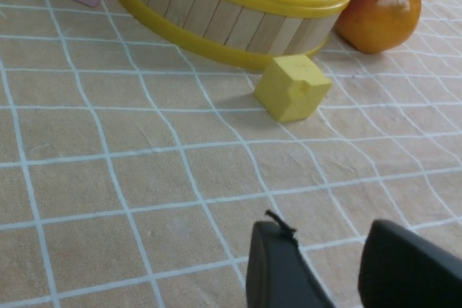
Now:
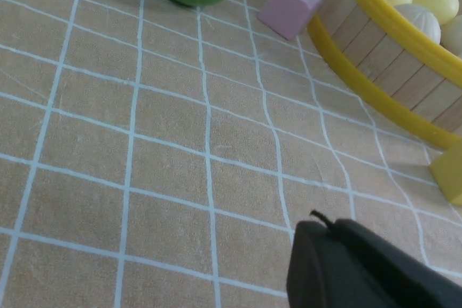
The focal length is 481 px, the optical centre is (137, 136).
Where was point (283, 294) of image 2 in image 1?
[133, 281]
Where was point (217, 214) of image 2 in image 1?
[45, 225]
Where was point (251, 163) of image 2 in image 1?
[74, 153]
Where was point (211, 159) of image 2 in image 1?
[29, 165]
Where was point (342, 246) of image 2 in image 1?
on the gripper
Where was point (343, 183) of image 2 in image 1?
[172, 141]
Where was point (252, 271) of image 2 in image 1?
[94, 272]
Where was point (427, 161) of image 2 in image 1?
[251, 88]
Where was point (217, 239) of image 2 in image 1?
[49, 252]
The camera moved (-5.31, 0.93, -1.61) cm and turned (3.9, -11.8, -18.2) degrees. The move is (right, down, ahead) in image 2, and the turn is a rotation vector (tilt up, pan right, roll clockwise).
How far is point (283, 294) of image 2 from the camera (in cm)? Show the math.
Same point in image 1: (133, 281)
Lens distortion: small
With the camera's turn undone = (133, 281) rotated by (-3.9, 11.8, 18.2) degrees = (180, 326)
Disparity in x = 180 - 283 = -103 px
Pixels from centre = 180 - 137 = 43 px
Depth = (focal length · move right - pixels from centre · move ahead) / disparity = (481 · (-5.31) - 43 · (-1.61)) / (-103) = (-2554.11 - (-69.23)) / (-103) = -2484.88 / (-103) = 24.1 cm
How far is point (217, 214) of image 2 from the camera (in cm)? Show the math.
Same point in image 1: (45, 225)
Lens distortion: small
With the camera's turn undone = (45, 225) rotated by (-3.9, 11.8, 18.2) degrees = (115, 239)
Disparity in x = 115 - 217 = -102 px
Pixels from centre = 115 - 137 = -22 px
Depth = (focal length · move right - pixels from centre · move ahead) / disparity = (481 · (-5.31) - (-22) · (-1.61)) / (-102) = (-2554.11 - 35.42) / (-102) = -2589.53 / (-102) = 25.4 cm
